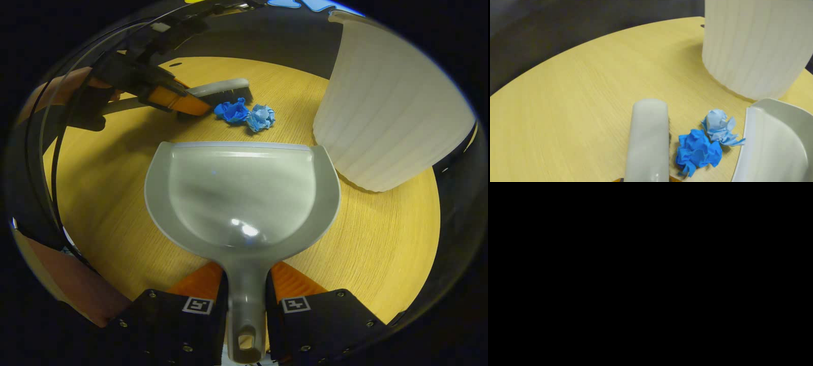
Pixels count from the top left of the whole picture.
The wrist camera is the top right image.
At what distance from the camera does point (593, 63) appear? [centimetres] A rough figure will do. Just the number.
30
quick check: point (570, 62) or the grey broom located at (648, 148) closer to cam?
grey broom located at (648, 148)
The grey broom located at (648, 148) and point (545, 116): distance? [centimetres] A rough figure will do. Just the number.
20
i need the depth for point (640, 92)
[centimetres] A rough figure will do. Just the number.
24
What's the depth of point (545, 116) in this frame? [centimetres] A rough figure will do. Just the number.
20
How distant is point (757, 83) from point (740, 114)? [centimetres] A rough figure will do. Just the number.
6
